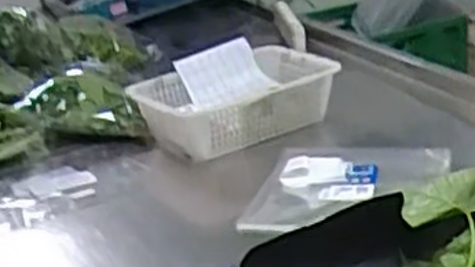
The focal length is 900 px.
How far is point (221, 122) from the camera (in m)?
1.420
